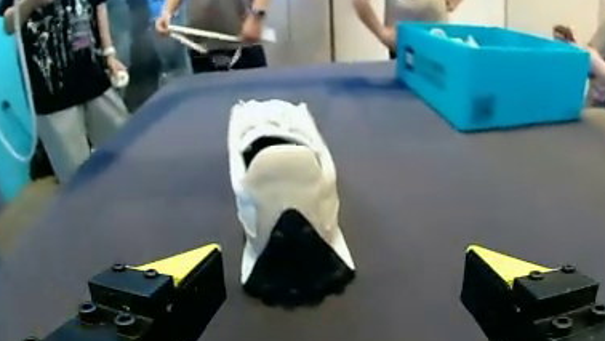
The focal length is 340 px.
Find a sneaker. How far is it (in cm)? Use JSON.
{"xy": [280, 194], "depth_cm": 21.6}
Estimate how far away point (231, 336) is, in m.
0.203
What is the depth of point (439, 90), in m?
0.597
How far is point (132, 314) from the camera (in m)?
0.062
